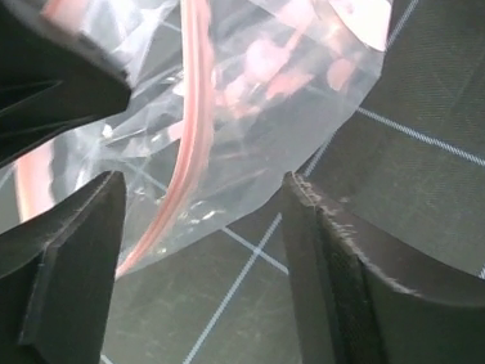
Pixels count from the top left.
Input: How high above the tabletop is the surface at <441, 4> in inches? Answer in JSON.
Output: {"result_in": 0.0}
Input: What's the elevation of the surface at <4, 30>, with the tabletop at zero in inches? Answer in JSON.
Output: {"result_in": 8.6}
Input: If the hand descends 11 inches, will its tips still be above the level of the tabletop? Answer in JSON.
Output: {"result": false}
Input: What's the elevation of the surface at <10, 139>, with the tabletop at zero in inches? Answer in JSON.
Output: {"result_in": 7.2}
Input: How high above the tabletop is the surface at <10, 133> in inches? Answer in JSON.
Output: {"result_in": 7.2}
